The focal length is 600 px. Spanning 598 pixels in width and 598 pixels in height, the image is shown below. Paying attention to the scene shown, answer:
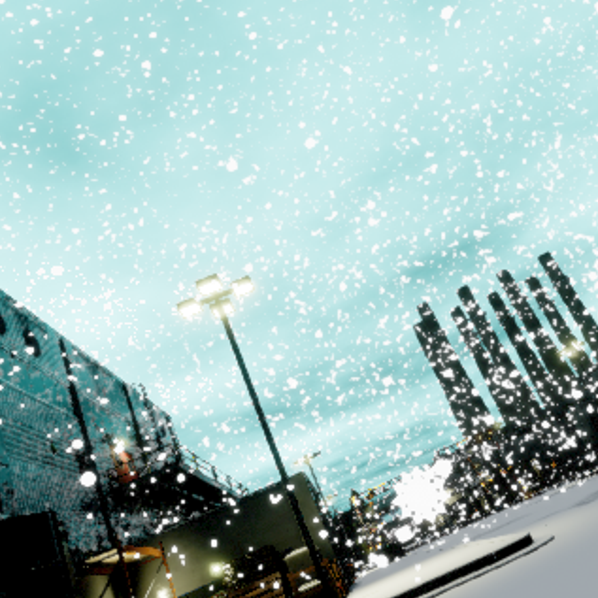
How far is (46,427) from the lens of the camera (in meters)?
22.9

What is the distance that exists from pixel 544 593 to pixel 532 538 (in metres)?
7.32

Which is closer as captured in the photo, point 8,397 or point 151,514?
point 8,397

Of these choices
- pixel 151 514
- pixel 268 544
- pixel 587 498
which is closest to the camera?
pixel 587 498

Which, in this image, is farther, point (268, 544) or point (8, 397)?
point (268, 544)

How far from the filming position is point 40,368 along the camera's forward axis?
24.7 meters

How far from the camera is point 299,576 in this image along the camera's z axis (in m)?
16.3

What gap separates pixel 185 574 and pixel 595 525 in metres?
17.5

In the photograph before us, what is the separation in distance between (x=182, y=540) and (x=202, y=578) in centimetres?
170

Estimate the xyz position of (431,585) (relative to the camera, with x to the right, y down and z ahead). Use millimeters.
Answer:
(2542, 5571, 11264)

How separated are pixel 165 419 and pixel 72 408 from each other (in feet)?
53.2

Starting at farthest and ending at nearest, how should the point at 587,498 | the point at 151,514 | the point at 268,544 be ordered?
the point at 151,514
the point at 268,544
the point at 587,498

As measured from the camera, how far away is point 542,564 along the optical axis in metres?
8.70

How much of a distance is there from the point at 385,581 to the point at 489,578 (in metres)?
9.24

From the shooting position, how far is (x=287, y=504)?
2424cm

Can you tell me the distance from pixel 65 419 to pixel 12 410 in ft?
14.1

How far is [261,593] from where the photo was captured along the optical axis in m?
20.7

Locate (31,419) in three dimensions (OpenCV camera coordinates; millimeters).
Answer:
(-9649, 4477, 21950)

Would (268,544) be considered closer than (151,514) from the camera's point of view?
Yes

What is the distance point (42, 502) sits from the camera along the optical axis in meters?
20.1

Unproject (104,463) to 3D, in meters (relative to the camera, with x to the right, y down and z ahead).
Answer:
(-8.78, 7.58, 27.32)

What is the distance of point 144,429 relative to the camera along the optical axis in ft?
119

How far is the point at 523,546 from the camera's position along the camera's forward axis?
38.0ft
